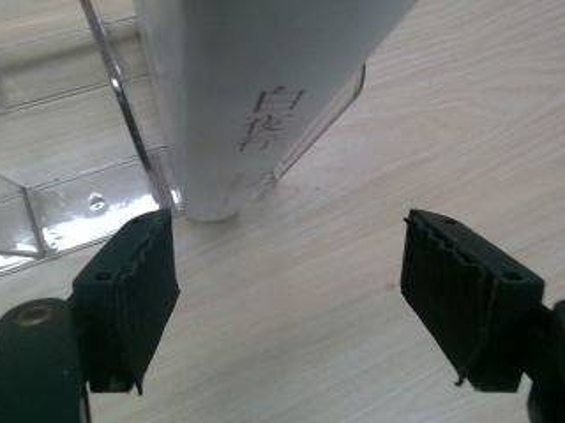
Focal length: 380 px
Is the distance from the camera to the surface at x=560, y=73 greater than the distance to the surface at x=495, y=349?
Yes
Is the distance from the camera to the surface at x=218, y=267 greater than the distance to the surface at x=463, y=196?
No
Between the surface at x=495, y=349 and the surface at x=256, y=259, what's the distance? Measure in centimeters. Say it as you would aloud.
Nineteen centimetres
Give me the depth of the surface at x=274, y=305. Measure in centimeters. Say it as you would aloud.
Twenty-five centimetres
